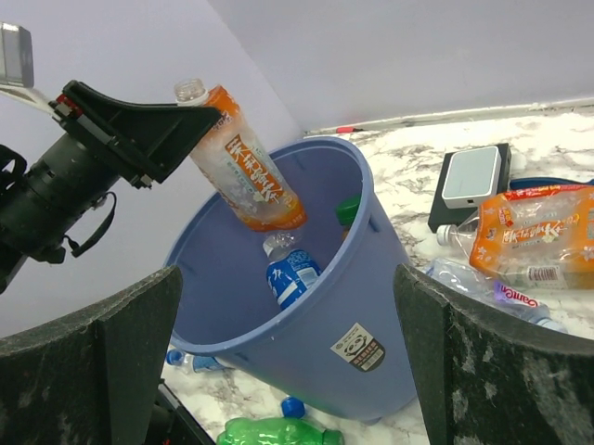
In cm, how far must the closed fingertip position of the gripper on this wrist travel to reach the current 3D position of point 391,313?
19.1

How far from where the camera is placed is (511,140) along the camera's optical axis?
604mm

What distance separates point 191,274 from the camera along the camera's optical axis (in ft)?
1.34

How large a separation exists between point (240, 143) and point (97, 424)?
294mm

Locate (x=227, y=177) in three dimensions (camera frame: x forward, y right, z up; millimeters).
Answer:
(363, -72, 48)

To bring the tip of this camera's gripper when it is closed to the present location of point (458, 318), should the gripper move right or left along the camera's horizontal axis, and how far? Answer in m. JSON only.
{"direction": "right", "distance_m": 0.045}

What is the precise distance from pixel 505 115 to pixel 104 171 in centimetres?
66.2

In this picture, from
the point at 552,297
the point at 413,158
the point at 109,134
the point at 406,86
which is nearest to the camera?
the point at 109,134

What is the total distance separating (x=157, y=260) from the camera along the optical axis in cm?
86.5

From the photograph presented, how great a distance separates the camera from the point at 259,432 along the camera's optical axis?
1.509ft

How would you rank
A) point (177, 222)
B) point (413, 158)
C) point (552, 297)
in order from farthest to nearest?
point (177, 222) → point (413, 158) → point (552, 297)

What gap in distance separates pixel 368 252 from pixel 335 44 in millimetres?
656

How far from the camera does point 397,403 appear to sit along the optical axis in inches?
14.73

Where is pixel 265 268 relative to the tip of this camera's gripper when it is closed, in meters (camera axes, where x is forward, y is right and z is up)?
(0.325, -0.038, -0.037)

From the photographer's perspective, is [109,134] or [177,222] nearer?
[109,134]

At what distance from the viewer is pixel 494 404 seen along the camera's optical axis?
7.2 centimetres

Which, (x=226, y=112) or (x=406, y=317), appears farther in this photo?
(x=226, y=112)

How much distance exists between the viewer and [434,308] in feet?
0.34

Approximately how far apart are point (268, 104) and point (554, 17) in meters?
0.68

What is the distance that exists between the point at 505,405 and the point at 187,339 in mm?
303

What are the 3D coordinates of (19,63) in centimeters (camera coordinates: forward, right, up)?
(25.9, -20.2, 11.7)

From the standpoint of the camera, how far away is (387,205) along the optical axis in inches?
26.45

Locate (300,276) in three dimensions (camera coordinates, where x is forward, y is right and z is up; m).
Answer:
(0.406, 0.000, -0.057)

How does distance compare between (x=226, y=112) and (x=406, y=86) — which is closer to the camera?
(x=226, y=112)

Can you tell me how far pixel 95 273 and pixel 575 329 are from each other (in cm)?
83.7

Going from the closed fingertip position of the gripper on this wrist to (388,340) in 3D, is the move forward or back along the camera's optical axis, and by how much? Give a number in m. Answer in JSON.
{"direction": "forward", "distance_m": 0.164}

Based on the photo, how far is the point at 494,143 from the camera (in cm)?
62.2
